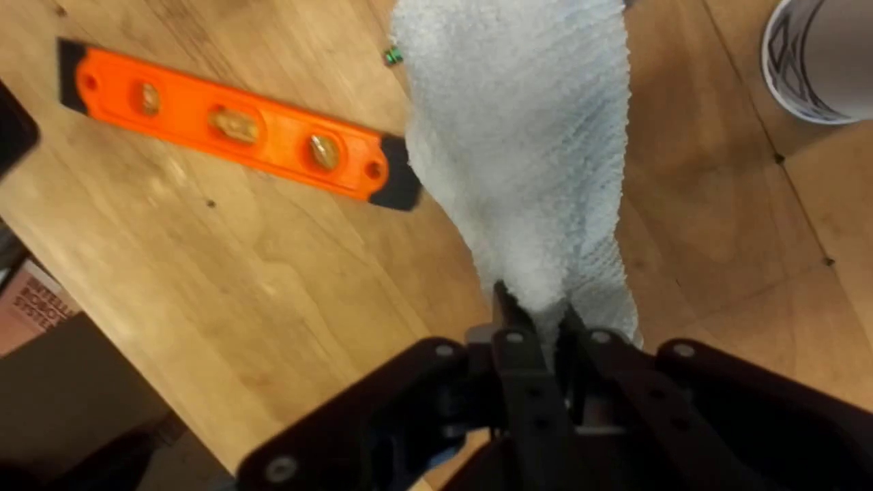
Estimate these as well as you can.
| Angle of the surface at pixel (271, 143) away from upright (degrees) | 86 |
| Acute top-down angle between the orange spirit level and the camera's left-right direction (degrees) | 15 |
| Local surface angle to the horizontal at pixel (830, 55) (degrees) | 84 |
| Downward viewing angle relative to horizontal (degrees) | 68 |
